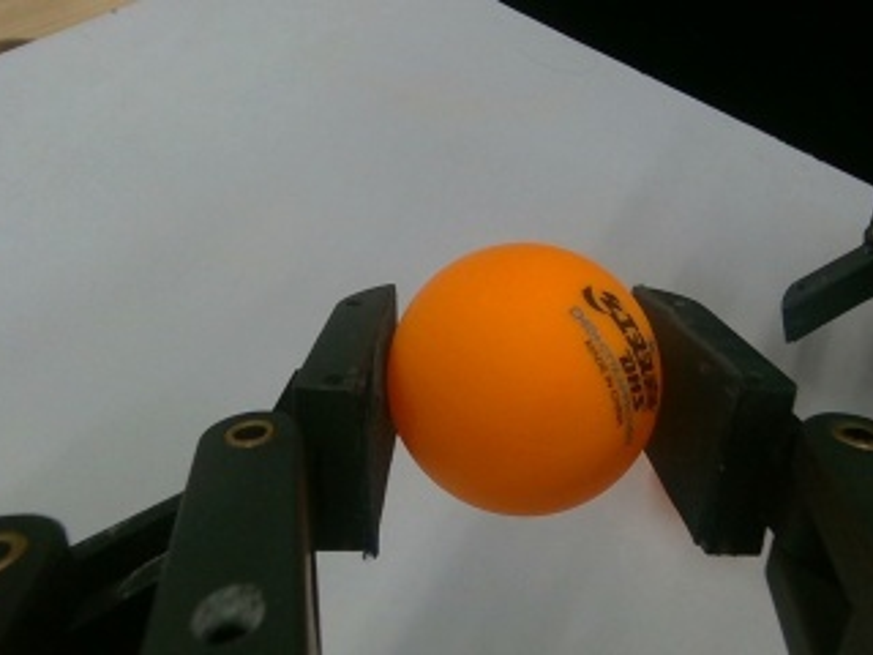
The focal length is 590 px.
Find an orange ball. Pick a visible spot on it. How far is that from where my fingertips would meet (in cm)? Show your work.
Where the fingertips would meet: pixel (506, 361), depth ≈ 11.2 cm
Orange ball: pixel (525, 377), depth ≈ 8.0 cm
Forward = object depth - fingertip depth = 8.0 - 11.2 = -3.2 cm
Right of the fingertips ≈ 0.0 cm
Down from the fingertips ≈ 0.0 cm
Total distance = sqrt(forward^2 + right^2 + down^2) = sqrt((-3.2)^2 + 0.0^2 + 0.0^2) = 3.2 cm
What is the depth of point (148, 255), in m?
0.232
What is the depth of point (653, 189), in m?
0.323
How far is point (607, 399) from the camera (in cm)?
8.2
